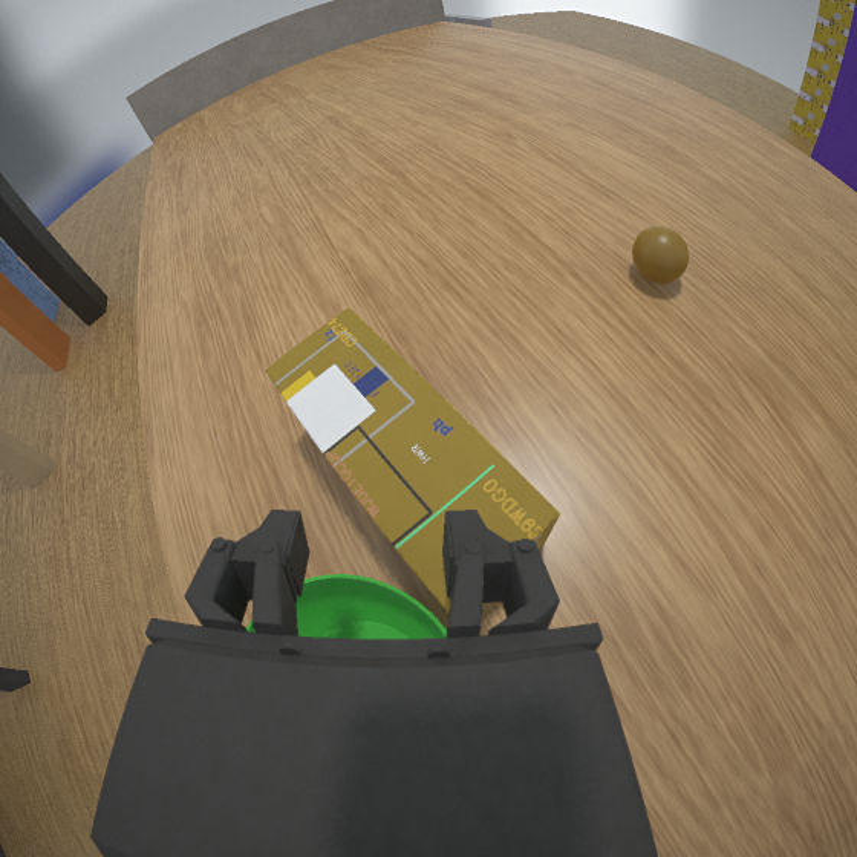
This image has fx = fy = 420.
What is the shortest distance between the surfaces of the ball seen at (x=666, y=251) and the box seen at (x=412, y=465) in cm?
18
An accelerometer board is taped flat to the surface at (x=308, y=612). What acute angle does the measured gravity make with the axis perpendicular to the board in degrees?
55
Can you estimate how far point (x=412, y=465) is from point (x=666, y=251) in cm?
22
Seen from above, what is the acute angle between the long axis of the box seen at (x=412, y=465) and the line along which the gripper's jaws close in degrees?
53
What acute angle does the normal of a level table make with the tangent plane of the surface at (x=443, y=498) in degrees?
90
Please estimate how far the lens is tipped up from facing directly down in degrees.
28
